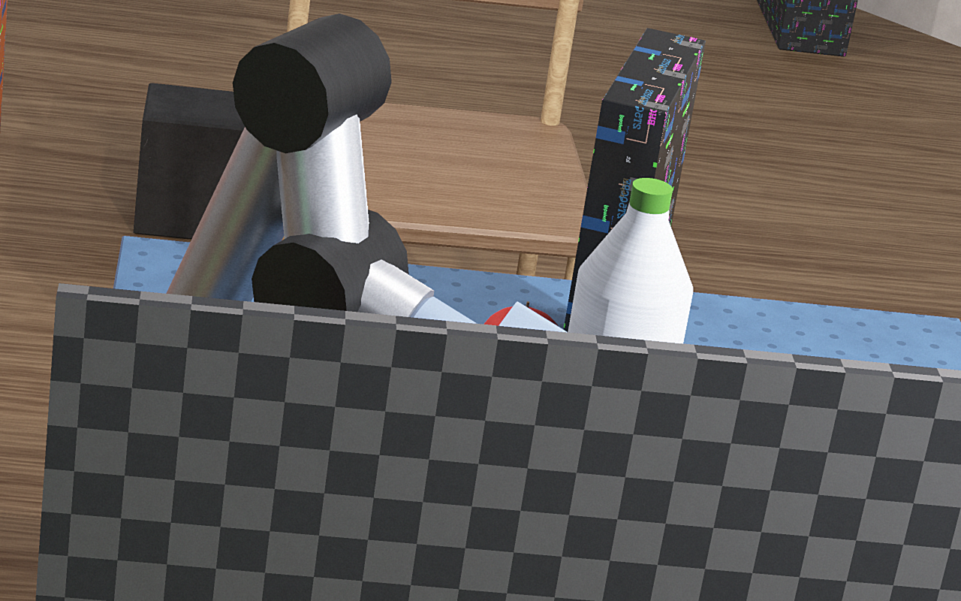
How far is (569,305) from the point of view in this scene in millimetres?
2082

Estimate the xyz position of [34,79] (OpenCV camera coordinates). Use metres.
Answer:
(-0.843, -0.417, 4.712)

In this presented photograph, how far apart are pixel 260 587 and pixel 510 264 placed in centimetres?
257.4

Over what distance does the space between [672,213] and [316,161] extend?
0.52 m

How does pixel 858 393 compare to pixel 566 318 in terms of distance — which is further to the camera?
pixel 566 318

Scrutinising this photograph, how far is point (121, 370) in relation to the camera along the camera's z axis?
1629mm

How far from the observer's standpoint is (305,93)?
176.2cm

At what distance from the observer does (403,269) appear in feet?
6.04

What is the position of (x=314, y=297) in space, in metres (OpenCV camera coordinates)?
(-0.119, -0.002, 1.786)

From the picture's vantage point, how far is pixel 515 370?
164.4cm

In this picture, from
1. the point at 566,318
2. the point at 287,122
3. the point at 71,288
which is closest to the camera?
the point at 71,288

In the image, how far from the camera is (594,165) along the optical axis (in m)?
2.03

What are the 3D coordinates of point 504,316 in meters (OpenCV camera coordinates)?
(0.021, 0.014, 2.175)

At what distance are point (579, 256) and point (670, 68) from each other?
177mm

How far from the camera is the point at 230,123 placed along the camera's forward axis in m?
4.10

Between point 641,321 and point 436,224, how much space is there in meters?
1.42

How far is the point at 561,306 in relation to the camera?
2364 mm

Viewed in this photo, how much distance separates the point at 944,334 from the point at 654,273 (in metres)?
0.66

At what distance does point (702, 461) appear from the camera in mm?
1683

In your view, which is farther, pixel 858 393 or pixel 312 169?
pixel 312 169

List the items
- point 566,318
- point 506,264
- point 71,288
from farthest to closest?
point 506,264
point 566,318
point 71,288

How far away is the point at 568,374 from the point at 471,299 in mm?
708

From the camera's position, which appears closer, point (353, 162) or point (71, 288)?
point (71, 288)
